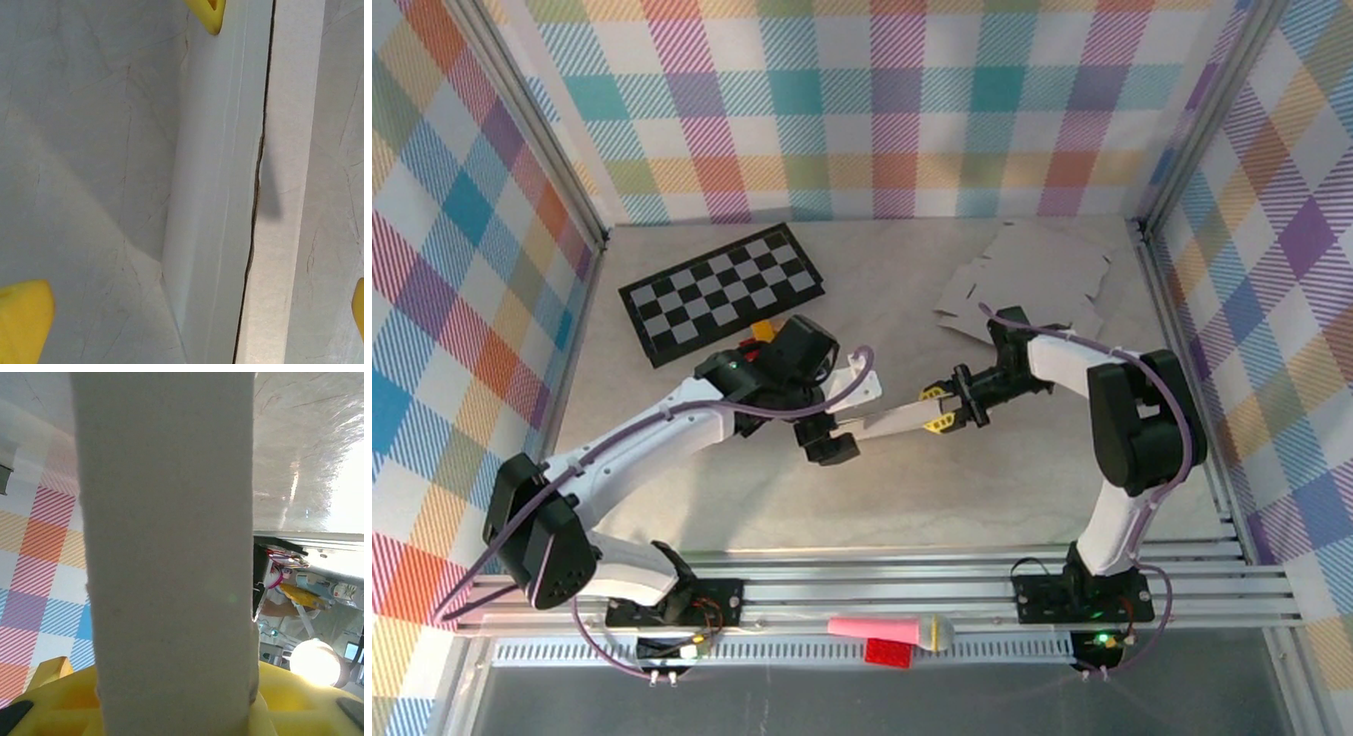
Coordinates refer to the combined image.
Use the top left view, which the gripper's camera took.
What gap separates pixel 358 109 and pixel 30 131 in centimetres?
27.8

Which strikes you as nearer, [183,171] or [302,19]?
[302,19]

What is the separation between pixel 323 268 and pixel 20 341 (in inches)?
8.07

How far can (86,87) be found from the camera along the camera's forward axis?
0.879 ft

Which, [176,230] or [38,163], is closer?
[176,230]

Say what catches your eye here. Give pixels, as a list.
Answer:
- box (220, 189)

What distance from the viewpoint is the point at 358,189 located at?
0.713 feet

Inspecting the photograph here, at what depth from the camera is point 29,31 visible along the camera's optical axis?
28.4 cm

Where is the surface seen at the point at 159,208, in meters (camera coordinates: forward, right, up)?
(0.247, -0.018, -0.022)

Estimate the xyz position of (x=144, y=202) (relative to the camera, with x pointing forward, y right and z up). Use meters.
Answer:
(0.250, -0.031, -0.017)

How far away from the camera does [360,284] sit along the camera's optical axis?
0.09 meters

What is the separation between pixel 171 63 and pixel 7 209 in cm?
19.5

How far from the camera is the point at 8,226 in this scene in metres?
0.27

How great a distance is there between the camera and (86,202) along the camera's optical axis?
26.0cm

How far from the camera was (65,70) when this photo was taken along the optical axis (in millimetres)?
273

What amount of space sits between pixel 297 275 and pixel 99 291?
16.2 centimetres

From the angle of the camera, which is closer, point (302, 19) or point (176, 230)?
point (302, 19)

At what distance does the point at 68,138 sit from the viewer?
0.27 metres
